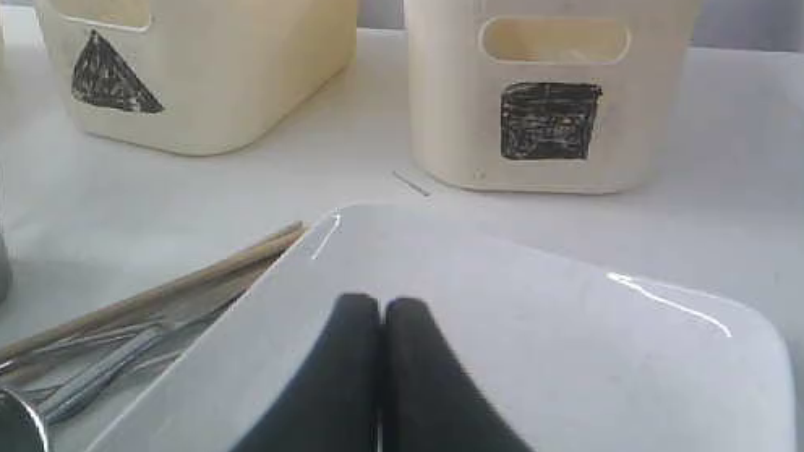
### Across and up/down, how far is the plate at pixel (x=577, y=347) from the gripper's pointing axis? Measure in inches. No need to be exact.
4 in right; 5 in down

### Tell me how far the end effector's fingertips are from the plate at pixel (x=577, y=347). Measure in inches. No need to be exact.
10 in

